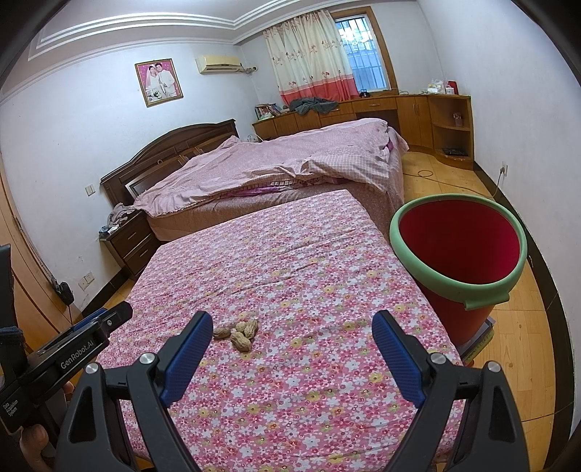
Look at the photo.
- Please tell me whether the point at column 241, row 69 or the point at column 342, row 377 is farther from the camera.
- the point at column 241, row 69
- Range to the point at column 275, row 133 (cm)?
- about 322 centimetres
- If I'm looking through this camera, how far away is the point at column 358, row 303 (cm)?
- about 26 centimetres
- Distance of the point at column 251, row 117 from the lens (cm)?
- about 324 centimetres
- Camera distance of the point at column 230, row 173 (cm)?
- about 152 centimetres
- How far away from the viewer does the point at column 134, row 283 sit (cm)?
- about 166 centimetres
